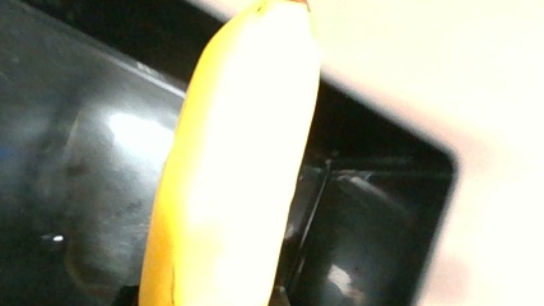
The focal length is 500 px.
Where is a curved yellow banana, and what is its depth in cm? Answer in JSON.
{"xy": [223, 196], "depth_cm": 12.5}
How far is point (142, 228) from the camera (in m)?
0.28
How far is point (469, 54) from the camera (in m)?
0.39
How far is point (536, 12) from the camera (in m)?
0.42
